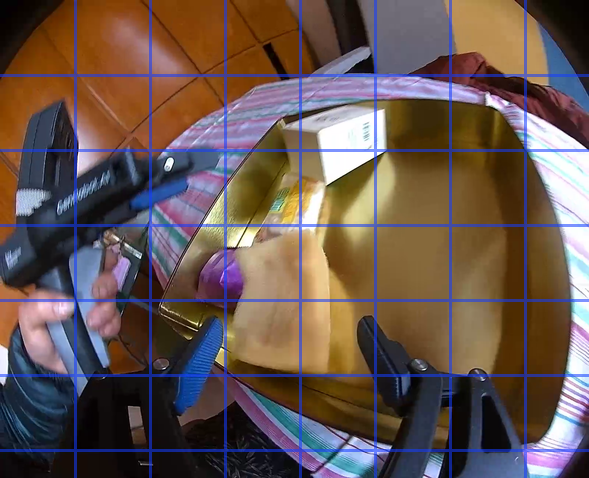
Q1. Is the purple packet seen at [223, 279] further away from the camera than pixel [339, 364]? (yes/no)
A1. yes

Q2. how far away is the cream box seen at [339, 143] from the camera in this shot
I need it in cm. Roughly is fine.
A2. 18 cm

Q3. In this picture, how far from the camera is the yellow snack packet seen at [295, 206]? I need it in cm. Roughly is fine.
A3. 20 cm

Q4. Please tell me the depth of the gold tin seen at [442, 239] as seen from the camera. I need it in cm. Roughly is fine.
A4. 15 cm

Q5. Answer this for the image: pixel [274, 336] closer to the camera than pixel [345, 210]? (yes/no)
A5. yes

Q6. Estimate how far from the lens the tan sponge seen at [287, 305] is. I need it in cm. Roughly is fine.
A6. 12 cm

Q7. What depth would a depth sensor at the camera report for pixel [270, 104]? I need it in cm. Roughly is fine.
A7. 47 cm

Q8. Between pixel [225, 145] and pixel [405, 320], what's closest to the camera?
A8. pixel [405, 320]

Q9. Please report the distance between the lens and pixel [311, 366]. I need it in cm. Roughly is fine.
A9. 11 cm

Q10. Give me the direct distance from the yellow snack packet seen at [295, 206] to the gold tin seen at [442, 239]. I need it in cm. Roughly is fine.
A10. 13 cm

